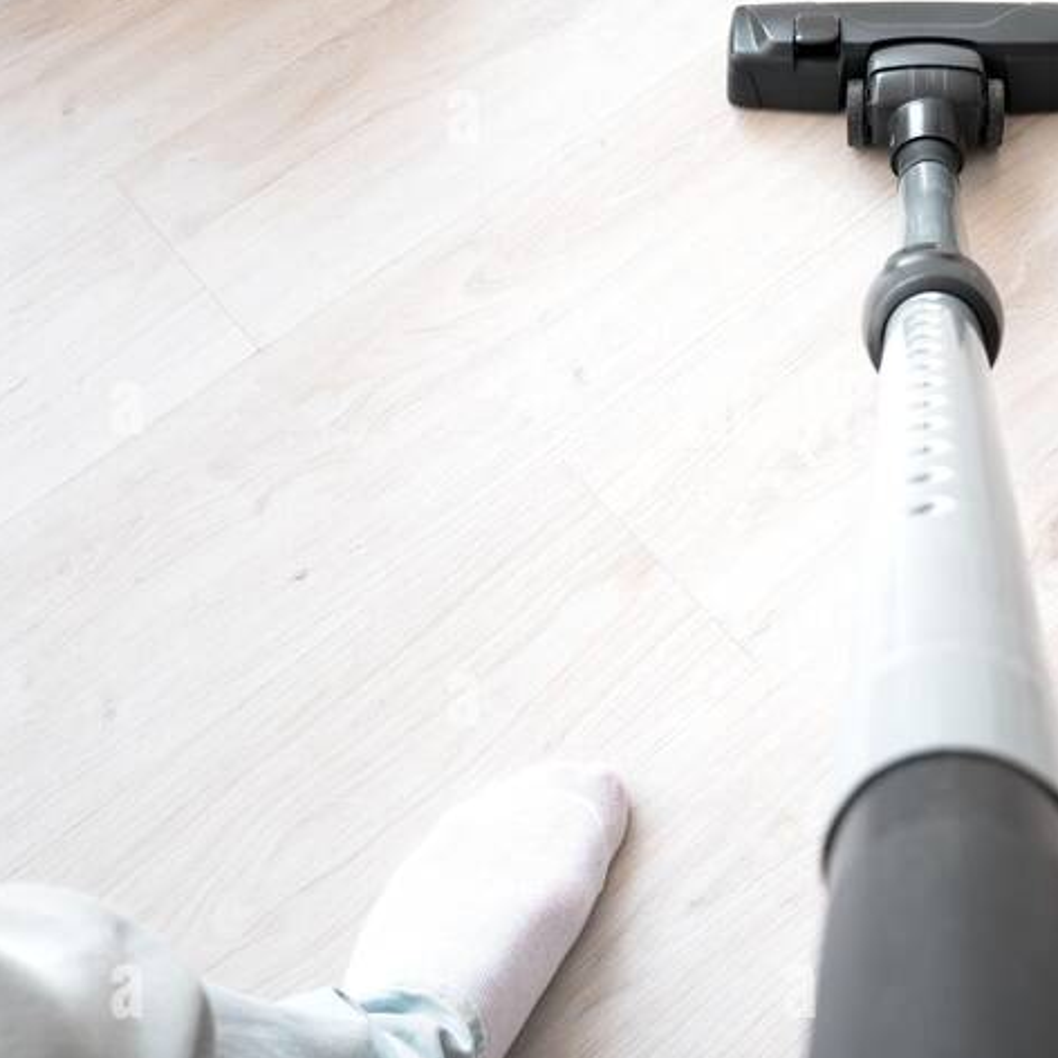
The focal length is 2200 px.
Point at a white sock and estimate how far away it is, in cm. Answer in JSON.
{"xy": [494, 899], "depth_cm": 115.9}
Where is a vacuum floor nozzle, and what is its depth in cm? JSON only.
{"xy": [987, 28], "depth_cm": 144.0}
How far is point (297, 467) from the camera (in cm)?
138.9
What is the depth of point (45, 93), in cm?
155.9
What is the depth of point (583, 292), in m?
1.451
